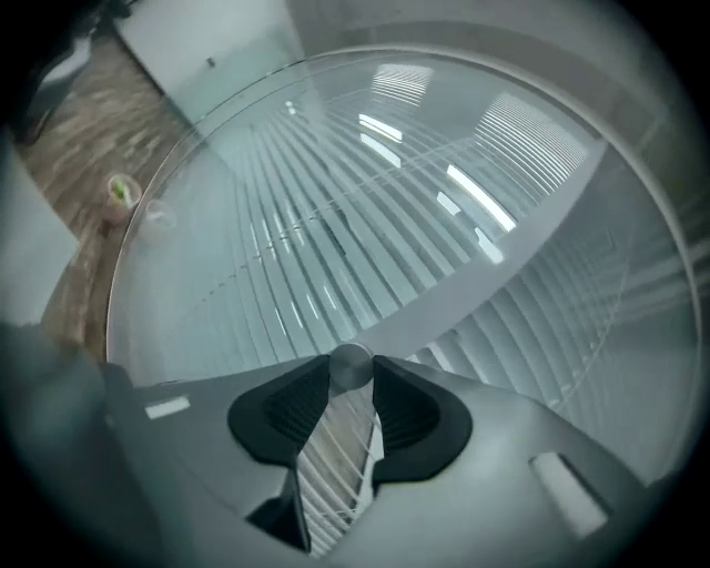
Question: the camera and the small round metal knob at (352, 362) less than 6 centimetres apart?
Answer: nope

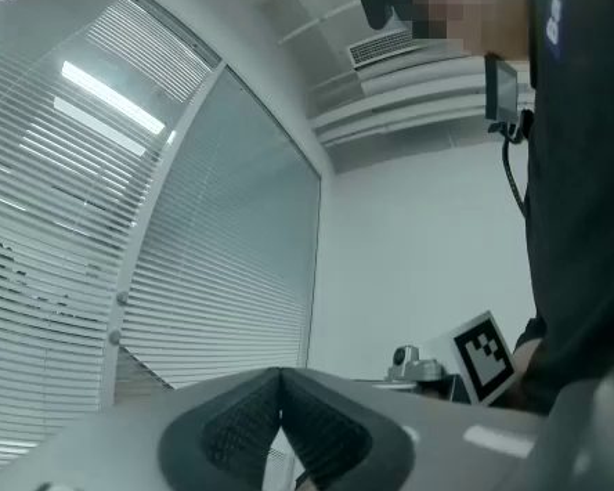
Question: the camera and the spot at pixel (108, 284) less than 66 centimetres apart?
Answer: yep

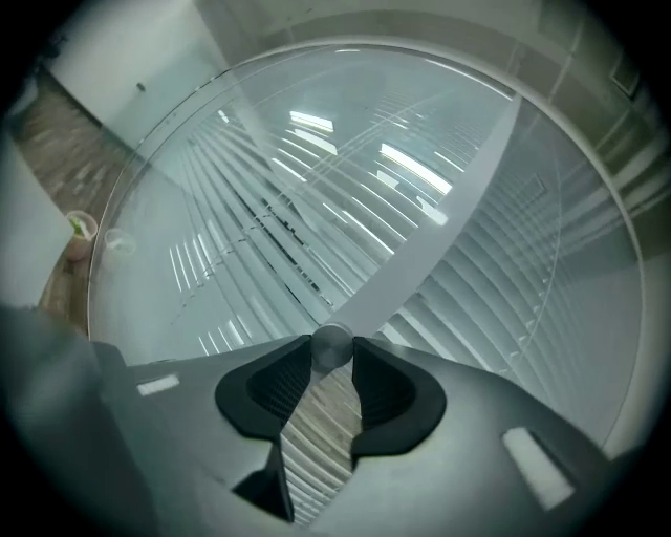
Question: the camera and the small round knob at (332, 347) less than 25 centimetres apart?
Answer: yep

